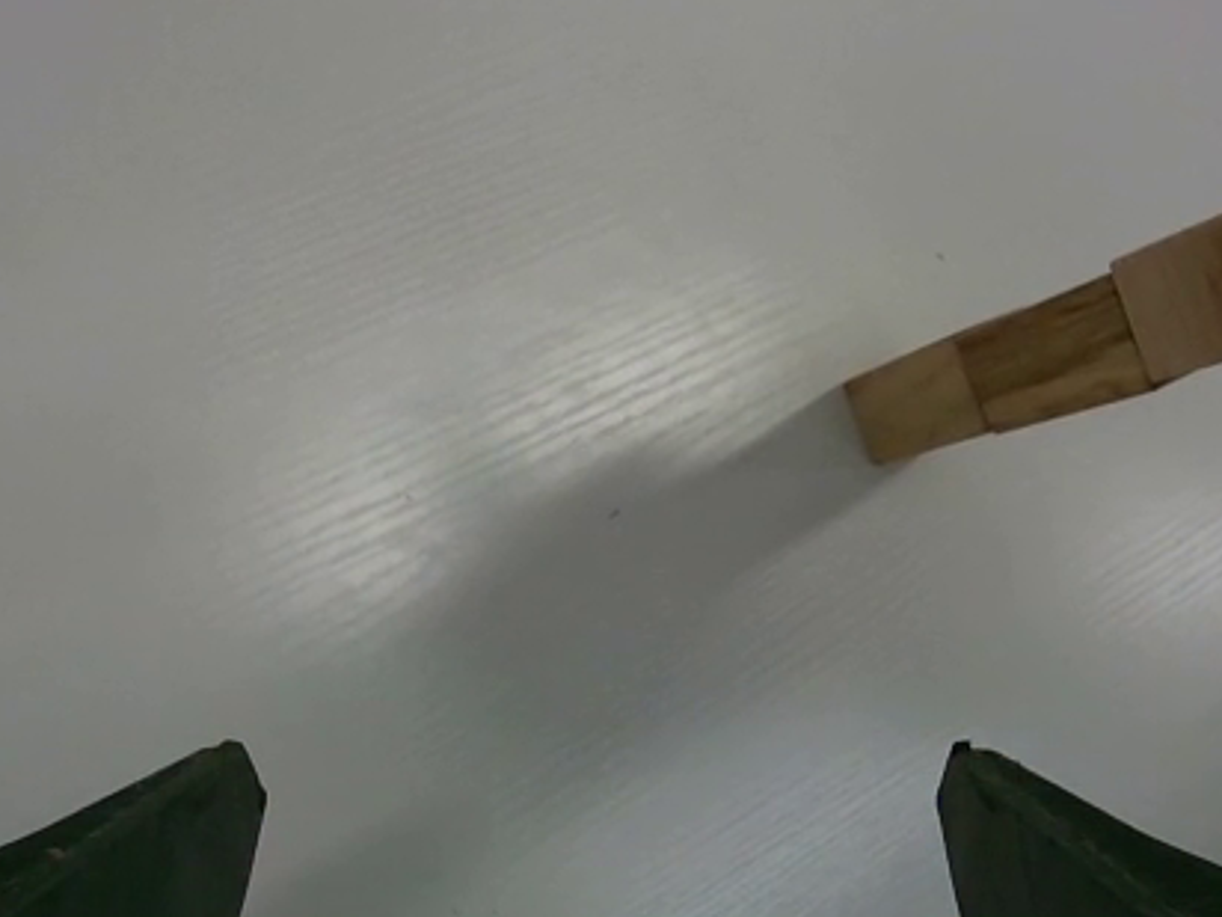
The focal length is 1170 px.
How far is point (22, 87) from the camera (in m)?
0.29
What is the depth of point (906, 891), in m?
0.38
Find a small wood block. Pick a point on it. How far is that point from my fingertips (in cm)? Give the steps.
Where the fingertips would meet: at (592, 775), depth ≈ 14.9 cm
Small wood block: at (1054, 360), depth ≈ 29.3 cm
Forward = object depth − fingertip depth = 29.3 − 14.9 = 14.4 cm
Right of the fingertips ≈ 11.0 cm
Down from the fingertips ≈ -8.7 cm
Straight-line distance = √(forward² + right² + down²) = √(14.4² + 11.0² + (-8.7)²) = 20.1 cm
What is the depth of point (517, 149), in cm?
33.7
